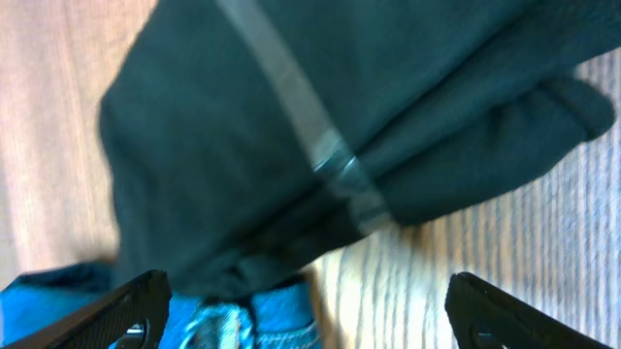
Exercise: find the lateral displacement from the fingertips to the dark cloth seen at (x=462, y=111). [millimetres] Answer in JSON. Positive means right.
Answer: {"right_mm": 48}
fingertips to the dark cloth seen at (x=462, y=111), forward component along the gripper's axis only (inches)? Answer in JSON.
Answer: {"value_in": 1.0}
